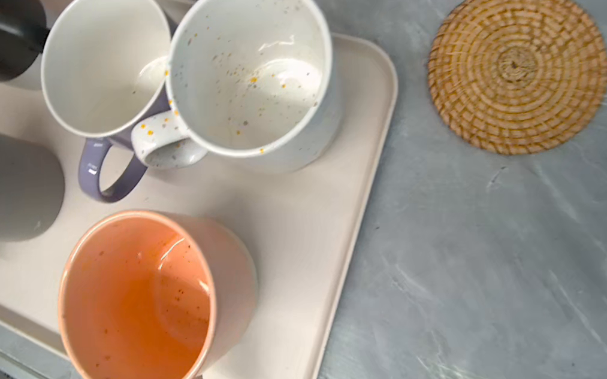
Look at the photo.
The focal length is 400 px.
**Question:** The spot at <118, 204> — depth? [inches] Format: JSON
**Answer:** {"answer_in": 12.3}

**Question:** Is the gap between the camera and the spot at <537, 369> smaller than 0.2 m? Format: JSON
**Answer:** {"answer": false}

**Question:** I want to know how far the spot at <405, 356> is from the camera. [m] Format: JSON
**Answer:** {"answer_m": 0.269}

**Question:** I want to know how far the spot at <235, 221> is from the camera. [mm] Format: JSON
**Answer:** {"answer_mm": 294}

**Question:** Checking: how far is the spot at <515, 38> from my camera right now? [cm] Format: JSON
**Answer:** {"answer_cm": 27.2}

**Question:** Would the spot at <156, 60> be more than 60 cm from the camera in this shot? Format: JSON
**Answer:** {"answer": false}

